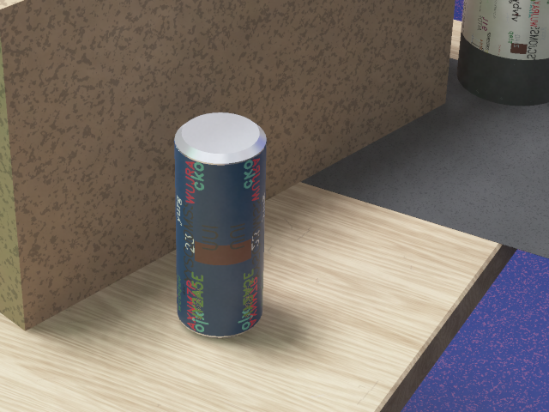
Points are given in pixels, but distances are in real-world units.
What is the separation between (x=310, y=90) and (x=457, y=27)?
273 millimetres

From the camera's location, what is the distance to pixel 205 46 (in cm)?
99.1

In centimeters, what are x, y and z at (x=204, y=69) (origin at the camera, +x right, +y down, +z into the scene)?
(-4.4, -8.5, 100.0)

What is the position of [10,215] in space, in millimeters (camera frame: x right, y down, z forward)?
(-154, 5, 936)

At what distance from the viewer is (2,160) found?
0.919 meters

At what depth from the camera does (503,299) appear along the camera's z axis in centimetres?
202.2

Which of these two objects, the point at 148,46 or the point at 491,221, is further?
the point at 491,221

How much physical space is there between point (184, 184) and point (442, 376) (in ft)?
3.375

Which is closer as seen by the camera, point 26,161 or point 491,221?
point 26,161

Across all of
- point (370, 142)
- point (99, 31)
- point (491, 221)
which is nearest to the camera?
point (99, 31)

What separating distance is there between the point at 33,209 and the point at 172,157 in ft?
0.362

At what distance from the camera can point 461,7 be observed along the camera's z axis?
2.680 metres

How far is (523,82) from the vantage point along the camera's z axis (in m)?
1.206

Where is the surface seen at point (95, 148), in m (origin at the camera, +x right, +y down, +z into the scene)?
(-0.107, -0.034, 0.958)

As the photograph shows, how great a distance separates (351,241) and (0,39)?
304 mm

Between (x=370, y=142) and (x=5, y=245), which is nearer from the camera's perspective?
(x=5, y=245)

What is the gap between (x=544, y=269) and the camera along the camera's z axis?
81.82 inches

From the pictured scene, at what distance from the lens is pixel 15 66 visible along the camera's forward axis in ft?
2.896

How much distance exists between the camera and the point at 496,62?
1202 mm

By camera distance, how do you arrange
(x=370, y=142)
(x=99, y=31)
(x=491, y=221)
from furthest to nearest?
(x=370, y=142), (x=491, y=221), (x=99, y=31)

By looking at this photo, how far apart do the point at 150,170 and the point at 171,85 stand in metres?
0.057

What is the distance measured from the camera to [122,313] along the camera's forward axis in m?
0.998

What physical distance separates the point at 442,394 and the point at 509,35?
2.519 feet
